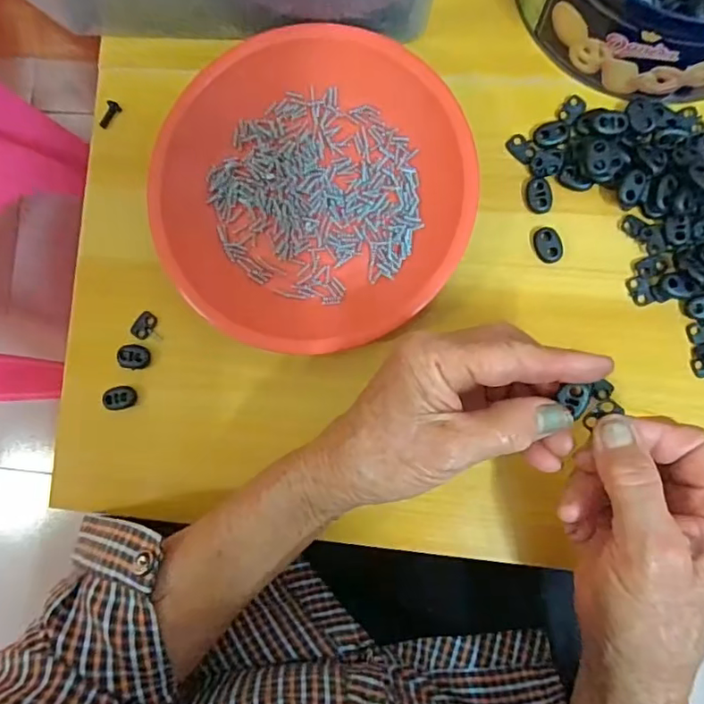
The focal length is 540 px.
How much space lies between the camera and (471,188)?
0.315 meters

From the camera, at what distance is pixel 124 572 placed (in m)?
0.284

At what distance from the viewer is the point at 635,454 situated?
0.242 m

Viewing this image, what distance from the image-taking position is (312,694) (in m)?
0.300

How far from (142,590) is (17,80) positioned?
101.9 cm

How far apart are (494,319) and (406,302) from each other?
0.059 metres

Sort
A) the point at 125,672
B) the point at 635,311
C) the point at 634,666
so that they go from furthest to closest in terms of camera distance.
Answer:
1. the point at 635,311
2. the point at 125,672
3. the point at 634,666

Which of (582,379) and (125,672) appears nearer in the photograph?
(582,379)

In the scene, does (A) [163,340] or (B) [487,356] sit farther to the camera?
(A) [163,340]

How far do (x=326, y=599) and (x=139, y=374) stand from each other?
201mm

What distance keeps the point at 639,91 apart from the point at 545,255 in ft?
0.363

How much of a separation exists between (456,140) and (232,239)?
0.496ft

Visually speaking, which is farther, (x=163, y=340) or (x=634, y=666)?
(x=163, y=340)

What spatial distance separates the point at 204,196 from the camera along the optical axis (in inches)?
13.71

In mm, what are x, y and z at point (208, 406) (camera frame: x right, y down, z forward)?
(-92, 35, 350)

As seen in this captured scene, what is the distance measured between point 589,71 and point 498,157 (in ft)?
0.230

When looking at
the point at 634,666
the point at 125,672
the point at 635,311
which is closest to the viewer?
the point at 634,666

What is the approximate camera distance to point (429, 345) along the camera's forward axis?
0.246 metres

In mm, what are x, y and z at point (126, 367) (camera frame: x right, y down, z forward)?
(-145, 10, 350)

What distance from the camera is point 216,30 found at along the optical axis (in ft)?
1.089

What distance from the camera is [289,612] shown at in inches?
14.75

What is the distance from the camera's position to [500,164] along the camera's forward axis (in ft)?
1.112

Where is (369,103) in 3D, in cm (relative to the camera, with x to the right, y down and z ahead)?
(1.1, -15.8, 34.5)
